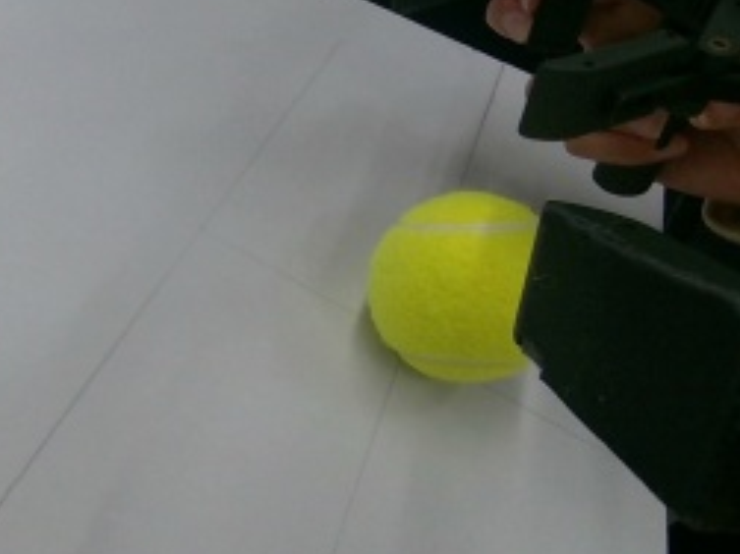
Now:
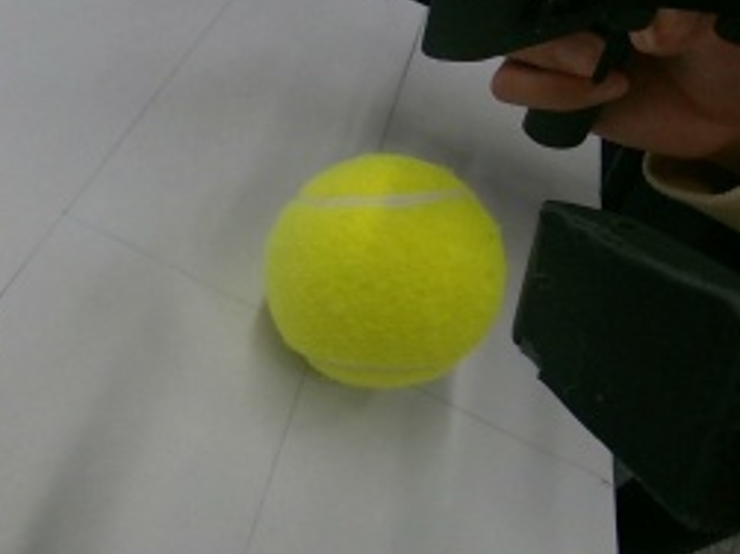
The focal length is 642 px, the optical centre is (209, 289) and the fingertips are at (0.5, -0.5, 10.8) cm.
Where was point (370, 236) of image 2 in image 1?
[463, 254]
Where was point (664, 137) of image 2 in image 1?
[723, 186]
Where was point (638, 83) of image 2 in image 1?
[697, 144]
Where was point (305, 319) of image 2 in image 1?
[404, 320]
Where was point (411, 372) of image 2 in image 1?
[491, 367]
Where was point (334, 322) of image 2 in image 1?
[429, 322]
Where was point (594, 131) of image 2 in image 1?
[658, 180]
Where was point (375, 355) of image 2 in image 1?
[463, 350]
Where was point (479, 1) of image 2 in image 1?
[565, 100]
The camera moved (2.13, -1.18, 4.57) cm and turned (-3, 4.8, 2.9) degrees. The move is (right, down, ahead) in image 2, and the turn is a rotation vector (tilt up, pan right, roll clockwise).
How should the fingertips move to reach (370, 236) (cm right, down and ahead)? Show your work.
In image 1: (463, 254)
Lens distortion: small
With the camera's turn undone = (463, 254) rotated by (3, -4.8, -2.9) degrees = (401, 210)
Parallax in x = 401 − 370 = 31 px
Pixels from centre = 401 − 209 = 192 px
Depth = (focal length × move right − pixels from centre × move ahead) ÷ parallax = (642 × 2.13 − 192 × 4.57) ÷ 31 = (1367.46 − 877.44) ÷ 31 = 490.02 ÷ 31 = 15.8 cm
Right of the camera = (x − centre x) × depth ÷ focal length = (370 − 209) × 15.8 ÷ 642 = 4.0 cm
Down from the camera = (y − centre y) × depth ÷ focal length = (236 − 289) × 15.8 ÷ 642 = -1.3 cm
From the fingertips = (right, down, depth) − fingertips = (4.0, -1.3, 15.8) − (0.5, -0.5, 10.8) = (3.5, -0.8, 5.0) cm
Between the fingers? no
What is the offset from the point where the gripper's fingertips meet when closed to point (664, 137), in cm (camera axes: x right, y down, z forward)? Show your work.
In image 1: (723, 186)
Lens distortion: small
With the camera's turn undone = (723, 186) rotated by (3, -4.8, -2.9) degrees = (639, 135)
Parallax in x = 639 − 664 = -25 px
Pixels from centre = 639 − 209 = 430 px
Depth = (focal length × move right − pixels from centre × move ahead) ÷ parallax = (642 × 2.13 − 430 × 4.57) ÷ (-25) = (1367.46 − 1965.1) ÷ (-25) = -597.64 ÷ (-25) = 23.9 cm
Right of the camera ≈ 17.1 cm
Down from the camera ≈ -5.8 cm
From the fingertips = (right, down, depth) − fingertips = (17.1, -5.8, 23.9) − (0.5, -0.5, 10.8) = (16.6, -5.3, 13.1) cm
Between the fingers? no
